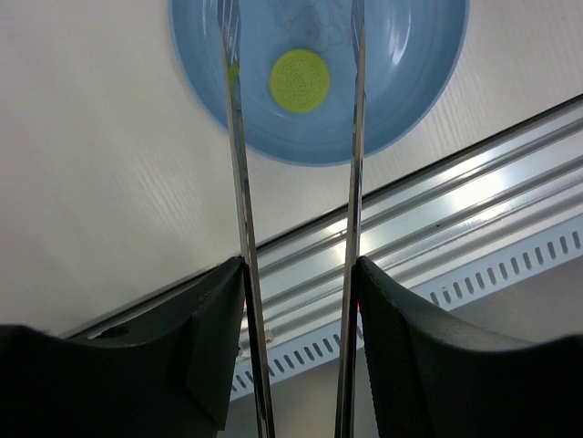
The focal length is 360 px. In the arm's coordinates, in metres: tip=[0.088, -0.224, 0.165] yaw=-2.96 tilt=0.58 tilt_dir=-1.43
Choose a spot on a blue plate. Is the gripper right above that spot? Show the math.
Blue plate: pixel (414, 36)
Going straight down, the gripper lands at: (296, 188)
Offset right in the picture ≈ 0.087 m
Offset up in the picture ≈ 0.114 m
Picture right, in the arm's axes = (cos(yaw), sin(yaw)) = (cos(-2.96), sin(-2.96)) = (-0.984, -0.181)
Picture up, in the arm's axes = (-sin(yaw), cos(yaw)) = (0.181, -0.984)
Move = offset right × picture right + offset up × picture up = 0.087 × (-0.984, -0.181) + 0.114 × (0.181, -0.984) = (-0.065, -0.128) m
Target = tip + move = (0.088, -0.224) + (-0.065, -0.128) = (0.023, -0.352) m
Length of the move = √((-0.065)² + (-0.128)²) = 0.144 m
Lined up (within 0.02 m)? 0.144 ≥ 0.02, so no
